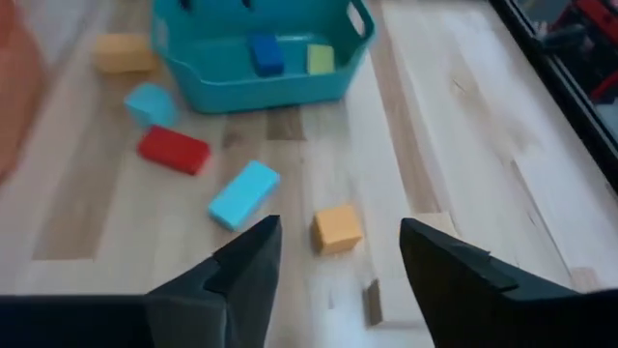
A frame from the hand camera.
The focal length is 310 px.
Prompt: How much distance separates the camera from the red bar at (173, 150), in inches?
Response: It's 11.1in away.

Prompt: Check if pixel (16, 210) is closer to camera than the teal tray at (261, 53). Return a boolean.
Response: True

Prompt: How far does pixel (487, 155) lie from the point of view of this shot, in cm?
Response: 33.3cm, roughly.

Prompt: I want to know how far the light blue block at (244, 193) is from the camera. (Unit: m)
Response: Roughly 0.263m from the viewpoint.

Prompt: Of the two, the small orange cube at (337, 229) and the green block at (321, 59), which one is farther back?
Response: The green block, it's more distant.

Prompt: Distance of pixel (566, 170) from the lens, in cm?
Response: Approximately 33.2cm.

